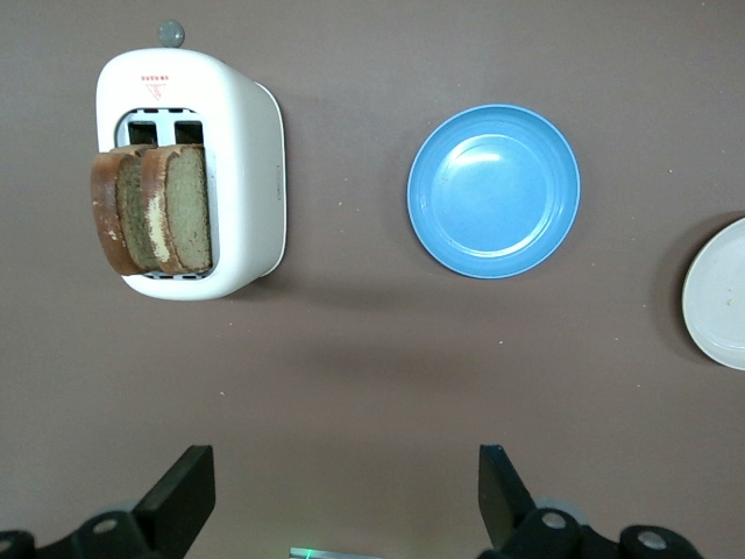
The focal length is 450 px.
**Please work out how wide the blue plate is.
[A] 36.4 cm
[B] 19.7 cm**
[B] 19.7 cm

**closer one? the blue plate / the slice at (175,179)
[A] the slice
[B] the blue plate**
[A] the slice

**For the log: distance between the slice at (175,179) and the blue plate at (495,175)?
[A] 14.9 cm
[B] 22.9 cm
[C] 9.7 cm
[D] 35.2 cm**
[D] 35.2 cm

